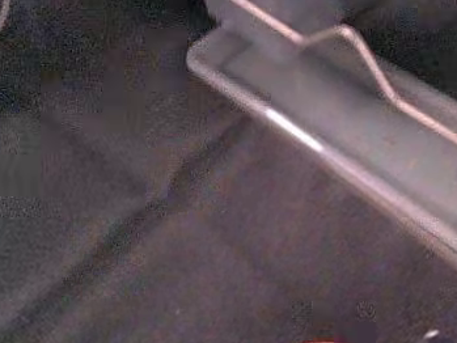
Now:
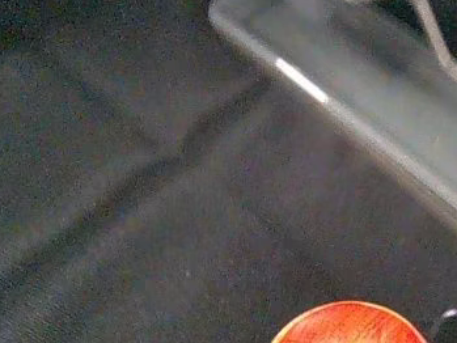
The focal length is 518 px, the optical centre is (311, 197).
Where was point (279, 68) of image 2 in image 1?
[255, 107]
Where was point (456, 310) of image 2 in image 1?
[437, 331]
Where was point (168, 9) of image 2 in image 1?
[150, 60]
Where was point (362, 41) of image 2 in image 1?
[333, 74]
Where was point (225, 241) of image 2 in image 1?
[212, 278]
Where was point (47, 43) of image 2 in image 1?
[40, 103]
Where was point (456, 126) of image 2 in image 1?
[428, 149]
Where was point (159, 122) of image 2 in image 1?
[145, 168]
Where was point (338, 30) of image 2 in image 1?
[310, 66]
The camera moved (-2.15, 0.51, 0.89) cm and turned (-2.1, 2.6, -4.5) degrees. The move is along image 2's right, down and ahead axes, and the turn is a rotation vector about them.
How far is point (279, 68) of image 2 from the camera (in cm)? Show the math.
Same point in image 1: (255, 107)
Lens distortion: small
With the camera's turn undone = (255, 107) rotated by (2.1, -2.6, 4.5) degrees = (239, 82)
Parallax in x = 239 - 279 = -40 px
Pixels from centre = 239 - 311 = -72 px
Depth = (focal length * move right - pixels from centre * move ahead) / parallax = (518 * (-2.15) - (-72) * 0.89) / (-40) = (-1113.7 - (-64.08)) / (-40) = -1049.62 / (-40) = 26.2 cm
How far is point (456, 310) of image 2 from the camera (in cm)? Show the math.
Same point in image 1: (437, 331)
Lens distortion: small
With the camera's turn undone = (437, 331) rotated by (2.1, -2.6, 4.5) degrees = (401, 318)
Parallax in x = 401 - 456 = -55 px
Pixels from centre = 401 - 311 = 90 px
Depth = (focal length * move right - pixels from centre * move ahead) / parallax = (518 * (-2.15) - 90 * 0.89) / (-55) = (-1113.7 - 80.1) / (-55) = -1193.8 / (-55) = 21.7 cm
